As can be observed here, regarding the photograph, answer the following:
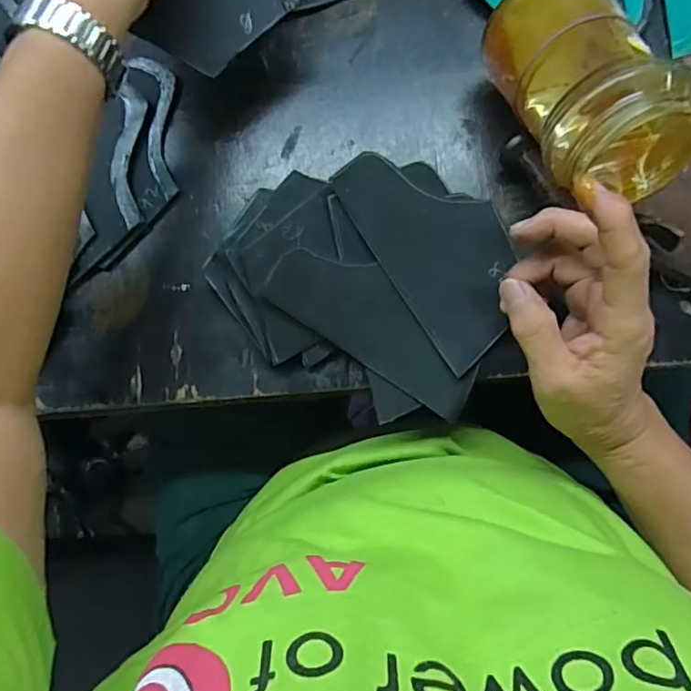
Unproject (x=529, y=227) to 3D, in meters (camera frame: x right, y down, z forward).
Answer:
(0.099, -0.065, 0.309)

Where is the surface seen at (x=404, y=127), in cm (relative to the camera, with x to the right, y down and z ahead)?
(4.1, -15.0, 39.1)

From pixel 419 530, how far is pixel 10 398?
205mm

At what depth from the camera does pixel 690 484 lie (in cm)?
32.4

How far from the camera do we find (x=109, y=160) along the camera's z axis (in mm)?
382

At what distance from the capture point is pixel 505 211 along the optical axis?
379 millimetres

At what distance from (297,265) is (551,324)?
0.151m

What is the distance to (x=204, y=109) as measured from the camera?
0.396 m

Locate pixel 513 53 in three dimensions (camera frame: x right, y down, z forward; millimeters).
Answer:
(96, -168, 324)

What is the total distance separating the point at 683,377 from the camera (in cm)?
48.9

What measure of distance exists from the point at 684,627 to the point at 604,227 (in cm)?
16.5

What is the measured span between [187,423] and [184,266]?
153mm

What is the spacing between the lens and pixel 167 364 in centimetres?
37.9

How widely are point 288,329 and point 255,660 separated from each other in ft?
0.623

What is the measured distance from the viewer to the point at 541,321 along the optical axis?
299 millimetres

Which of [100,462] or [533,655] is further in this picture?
[100,462]

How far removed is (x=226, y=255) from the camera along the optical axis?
0.354 m

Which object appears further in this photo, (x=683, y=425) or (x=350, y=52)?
(x=683, y=425)

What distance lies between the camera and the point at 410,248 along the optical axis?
1.173ft

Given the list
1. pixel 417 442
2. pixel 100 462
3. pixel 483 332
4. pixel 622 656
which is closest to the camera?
pixel 622 656

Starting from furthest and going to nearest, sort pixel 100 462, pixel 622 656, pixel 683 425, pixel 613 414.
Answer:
pixel 100 462, pixel 683 425, pixel 613 414, pixel 622 656

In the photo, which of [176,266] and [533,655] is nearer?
[533,655]

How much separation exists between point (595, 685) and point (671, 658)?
0.096 feet
